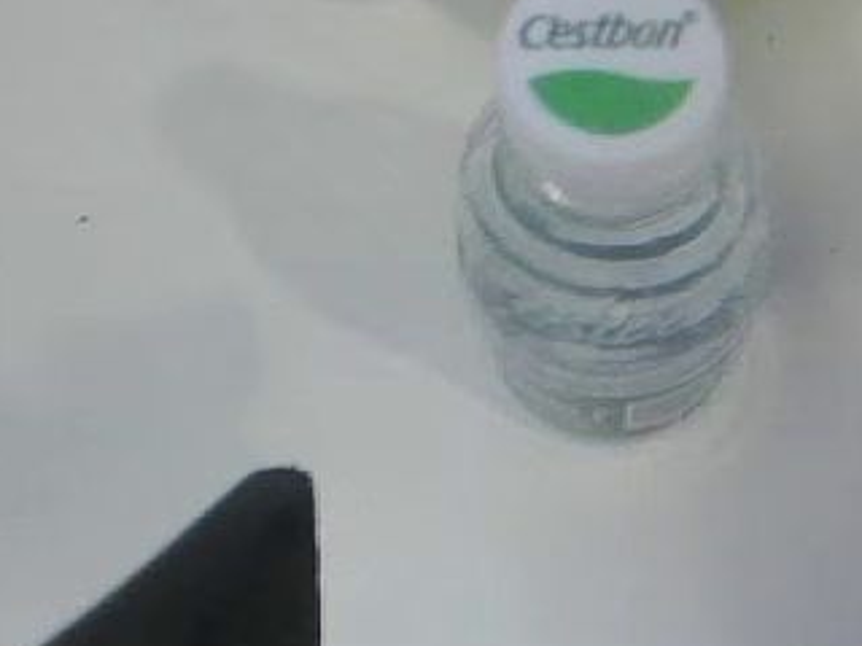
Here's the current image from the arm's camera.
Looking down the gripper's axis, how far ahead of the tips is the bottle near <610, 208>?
roughly 7.0 cm
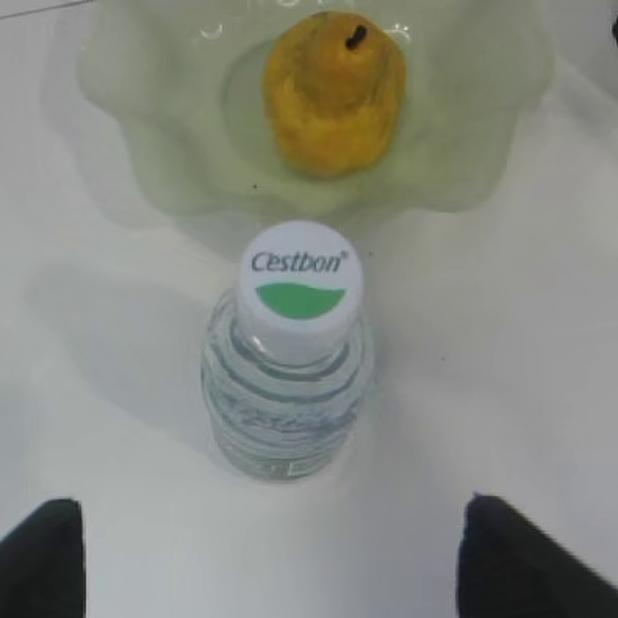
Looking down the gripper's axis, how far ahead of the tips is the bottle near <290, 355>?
roughly 8.0 cm
